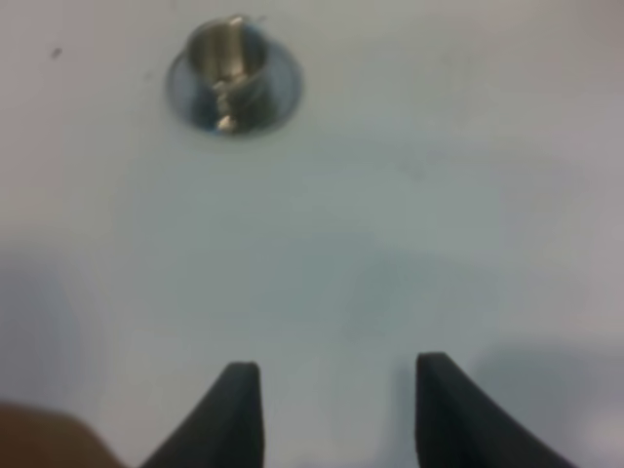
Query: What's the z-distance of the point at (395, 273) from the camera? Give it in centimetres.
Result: 38.7 centimetres.
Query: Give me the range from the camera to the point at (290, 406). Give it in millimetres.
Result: 344 millimetres.
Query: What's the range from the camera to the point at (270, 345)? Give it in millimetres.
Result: 360 millimetres.
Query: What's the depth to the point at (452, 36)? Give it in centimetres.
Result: 48.7 centimetres.
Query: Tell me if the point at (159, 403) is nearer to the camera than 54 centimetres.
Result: Yes.
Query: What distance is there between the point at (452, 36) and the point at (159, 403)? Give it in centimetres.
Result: 35.7 centimetres.
